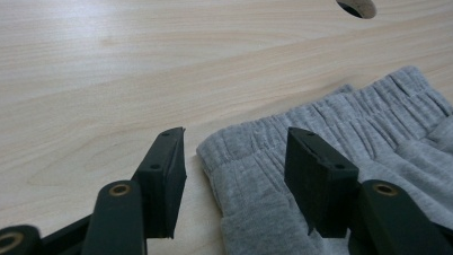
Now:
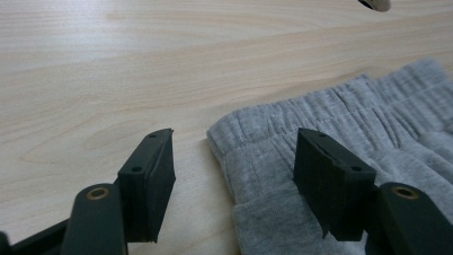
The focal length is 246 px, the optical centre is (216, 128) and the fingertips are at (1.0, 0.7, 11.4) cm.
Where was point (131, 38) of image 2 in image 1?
[125, 62]
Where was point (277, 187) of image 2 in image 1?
[259, 201]
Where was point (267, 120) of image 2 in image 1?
[250, 137]
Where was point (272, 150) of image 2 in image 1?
[254, 166]
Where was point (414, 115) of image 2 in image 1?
[395, 124]
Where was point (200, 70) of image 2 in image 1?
[190, 89]
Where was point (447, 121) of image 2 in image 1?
[429, 128]
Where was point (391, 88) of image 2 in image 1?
[373, 98]
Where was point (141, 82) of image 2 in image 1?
[135, 104]
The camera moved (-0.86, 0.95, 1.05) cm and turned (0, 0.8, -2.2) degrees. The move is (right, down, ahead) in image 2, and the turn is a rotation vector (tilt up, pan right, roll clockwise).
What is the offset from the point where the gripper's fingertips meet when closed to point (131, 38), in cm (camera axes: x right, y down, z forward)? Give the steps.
Match in image 1: (125, 62)
Lens distortion: small
Corrected for the turn = (125, 62) rotated by (0, -0.8, 2.2) degrees = (124, 58)
Parallax in y = 58 - 38 = 20 px
Pixels from centre = 58 - 128 = -70 px
Depth = (focal length * move down - pixels from centre * move ahead) / parallax = (246 * 0.95 - (-70) * 1.05) / 20 = (233.7 - (-73.5)) / 20 = 307.2 / 20 = 15.4 cm
Right of the camera = (x - centre x) * depth / focal length = (131 - 216) * 15.4 / 246 = -5.3 cm
Down from the camera = (y - centre y) * depth / focal length = (38 - 128) * 15.4 / 246 = -5.6 cm
Offset = (right, down, depth) - fingertips = (-5.3, -5.6, 15.4) - (1.0, 0.7, 11.4) = (-6.3, -6.3, 4.0) cm
Would the fingertips close on that exact spot? no
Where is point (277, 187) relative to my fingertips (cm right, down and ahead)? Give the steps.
Match in image 1: (259, 201)
Lens distortion: small
Corrected for the turn = (259, 201) rotated by (0, -0.8, 2.2) degrees = (253, 202)
Parallax in x = 253 - 277 = -24 px
Pixels from centre = 253 - 216 = 37 px
Depth = (focal length * move right - pixels from centre * move ahead) / parallax = (246 * (-0.86) - 37 * 1.05) / (-24) = (-211.56 - 38.85) / (-24) = -250.41 / (-24) = 10.4 cm
Right of the camera = (x - centre x) * depth / focal length = (277 - 216) * 10.4 / 246 = 2.6 cm
Down from the camera = (y - centre y) * depth / focal length = (187 - 128) * 10.4 / 246 = 2.5 cm
Offset = (right, down, depth) - fingertips = (2.6, 2.5, 10.4) - (1.0, 0.7, 11.4) = (1.6, 1.8, -1.0) cm
Would the fingertips close on that exact spot? maybe
